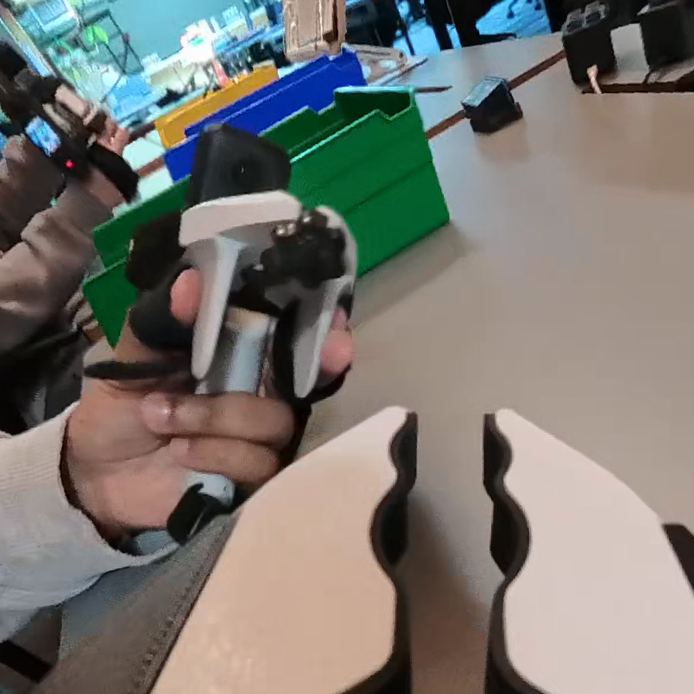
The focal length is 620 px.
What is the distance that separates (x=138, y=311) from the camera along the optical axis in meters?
0.25

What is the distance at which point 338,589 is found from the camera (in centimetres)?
8.0

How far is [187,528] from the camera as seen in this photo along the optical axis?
10.60 inches

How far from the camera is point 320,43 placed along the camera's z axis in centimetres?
127.2
